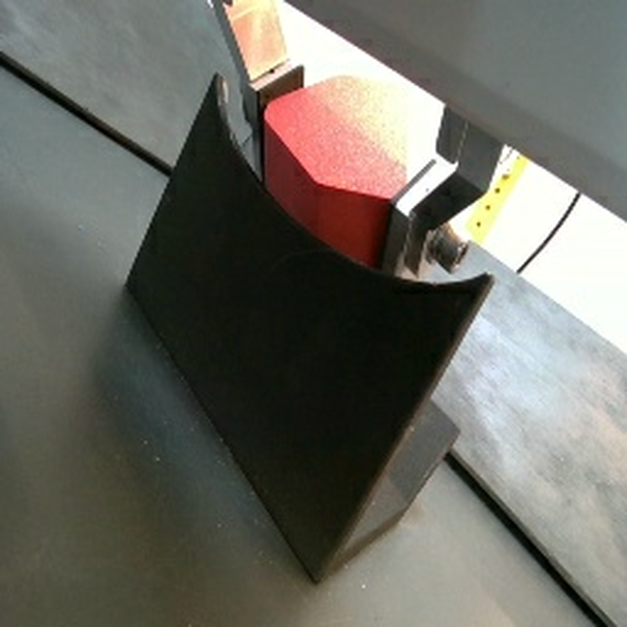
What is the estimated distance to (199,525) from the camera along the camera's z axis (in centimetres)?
9.1

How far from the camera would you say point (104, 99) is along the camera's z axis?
36.3 centimetres

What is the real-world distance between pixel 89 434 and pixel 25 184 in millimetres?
125

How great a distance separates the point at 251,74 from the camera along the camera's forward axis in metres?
0.132

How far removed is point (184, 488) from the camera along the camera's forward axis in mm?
97

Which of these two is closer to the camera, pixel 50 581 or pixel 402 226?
pixel 50 581

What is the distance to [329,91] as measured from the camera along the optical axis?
0.140 m

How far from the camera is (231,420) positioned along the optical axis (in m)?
0.124

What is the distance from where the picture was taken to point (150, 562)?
76 mm

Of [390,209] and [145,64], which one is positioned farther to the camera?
[145,64]

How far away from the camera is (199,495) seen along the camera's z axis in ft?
0.324

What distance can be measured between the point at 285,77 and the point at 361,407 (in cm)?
9.3

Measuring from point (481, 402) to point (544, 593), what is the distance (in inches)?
4.71

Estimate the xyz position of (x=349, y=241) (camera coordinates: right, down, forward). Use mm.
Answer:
(13, -17, 119)

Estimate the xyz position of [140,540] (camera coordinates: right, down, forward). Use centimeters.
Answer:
(-3.4, 3.4, 7.8)

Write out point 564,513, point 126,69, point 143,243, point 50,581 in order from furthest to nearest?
point 126,69 → point 564,513 → point 143,243 → point 50,581

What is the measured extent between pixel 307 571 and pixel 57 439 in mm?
67

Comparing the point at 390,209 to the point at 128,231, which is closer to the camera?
the point at 390,209

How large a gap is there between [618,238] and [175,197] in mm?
528

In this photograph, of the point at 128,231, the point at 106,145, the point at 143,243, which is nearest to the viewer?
the point at 143,243

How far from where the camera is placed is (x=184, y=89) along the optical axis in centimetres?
45.5

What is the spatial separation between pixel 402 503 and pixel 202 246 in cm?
11.4

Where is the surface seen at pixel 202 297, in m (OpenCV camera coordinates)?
(-0.037, -0.005, 0.138)
